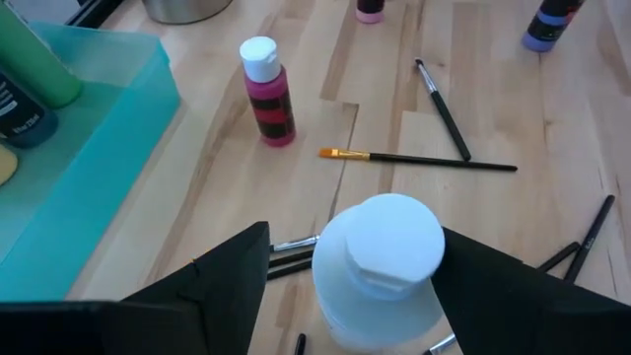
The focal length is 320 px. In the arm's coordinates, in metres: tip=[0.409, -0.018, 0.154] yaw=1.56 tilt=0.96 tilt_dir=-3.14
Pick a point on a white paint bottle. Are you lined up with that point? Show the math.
White paint bottle: pixel (383, 258)
Where the gripper would land, going straight down: (347, 236)
Error right in the image ≈ 0.008 m
Error up in the image ≈ -0.014 m
Image right, in the arm's axes = (cos(yaw), sin(yaw)) = (cos(1.56), sin(1.56)) = (0.011, 1.000)
Image up, in the arm's axes = (-sin(yaw), cos(yaw)) = (-1.000, 0.011)
Move = error right × image right + error up × image up = 0.008 × (0.011, 1.000) + (-0.014) × (-1.000, 0.011) = (0.014, 0.008) m
Goal = tip + move = (0.409, -0.018) + (0.014, 0.008) = (0.423, -0.010) m
Length of the move = √(0.014² + 0.008²) = 0.016 m
Lined up (within 0.02 m)? 0.016 < 0.02, so yes
